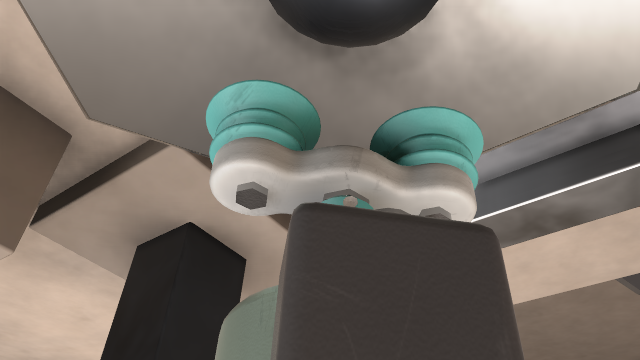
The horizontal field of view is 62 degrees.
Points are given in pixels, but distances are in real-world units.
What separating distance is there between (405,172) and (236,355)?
0.07 metres

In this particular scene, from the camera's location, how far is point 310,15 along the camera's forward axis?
0.499 ft

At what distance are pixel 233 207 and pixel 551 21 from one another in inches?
4.91

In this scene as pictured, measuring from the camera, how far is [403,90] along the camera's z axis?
20.5cm

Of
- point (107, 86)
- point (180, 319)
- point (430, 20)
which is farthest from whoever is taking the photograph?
point (180, 319)

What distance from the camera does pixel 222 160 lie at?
13.1 centimetres

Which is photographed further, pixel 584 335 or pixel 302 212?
pixel 584 335

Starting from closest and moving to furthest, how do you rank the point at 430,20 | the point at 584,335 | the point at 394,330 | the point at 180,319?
1. the point at 394,330
2. the point at 430,20
3. the point at 180,319
4. the point at 584,335

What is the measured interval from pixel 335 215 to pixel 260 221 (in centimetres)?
29.7

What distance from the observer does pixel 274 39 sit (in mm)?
190

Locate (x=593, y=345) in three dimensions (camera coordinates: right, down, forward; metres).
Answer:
(0.924, 0.559, 1.788)

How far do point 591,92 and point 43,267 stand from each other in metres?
0.46

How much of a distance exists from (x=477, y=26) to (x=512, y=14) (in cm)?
1.2

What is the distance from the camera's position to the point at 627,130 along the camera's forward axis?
0.30 meters

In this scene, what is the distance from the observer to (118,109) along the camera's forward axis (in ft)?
0.72

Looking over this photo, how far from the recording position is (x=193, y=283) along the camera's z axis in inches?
13.92

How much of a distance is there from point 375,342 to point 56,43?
0.18 meters

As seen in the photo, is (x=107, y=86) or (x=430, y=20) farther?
(x=107, y=86)

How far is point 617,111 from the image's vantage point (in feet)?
0.95

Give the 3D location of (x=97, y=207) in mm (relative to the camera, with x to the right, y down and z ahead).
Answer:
(-154, 19, 366)

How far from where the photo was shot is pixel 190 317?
1.118 feet

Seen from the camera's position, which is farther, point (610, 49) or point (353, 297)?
point (610, 49)

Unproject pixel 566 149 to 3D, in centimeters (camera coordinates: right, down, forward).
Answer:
(14.6, -1.8, 31.3)
